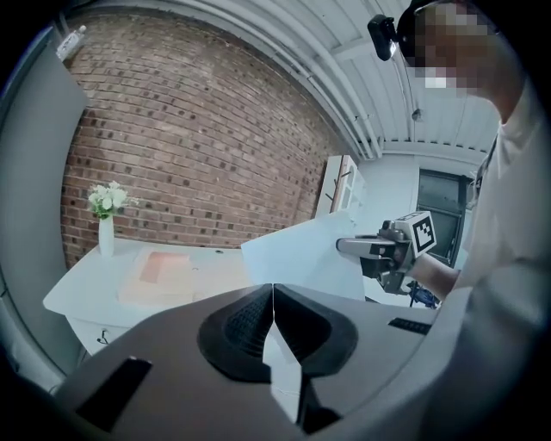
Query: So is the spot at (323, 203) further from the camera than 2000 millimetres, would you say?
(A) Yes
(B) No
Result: (B)
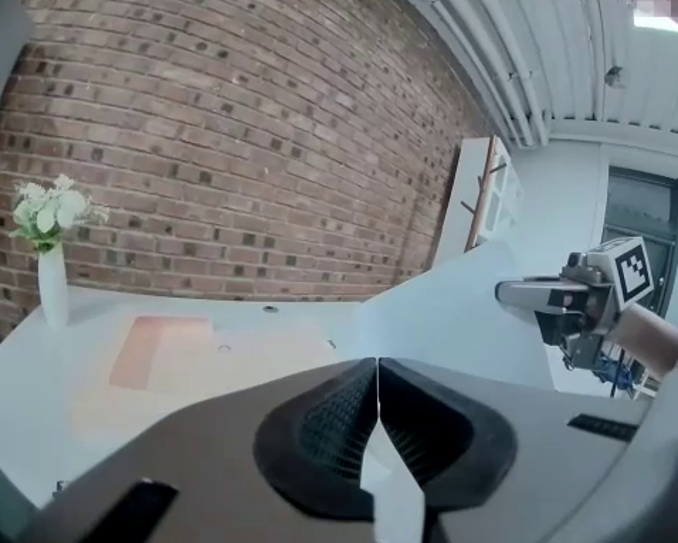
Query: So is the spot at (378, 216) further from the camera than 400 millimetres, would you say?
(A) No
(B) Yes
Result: (B)
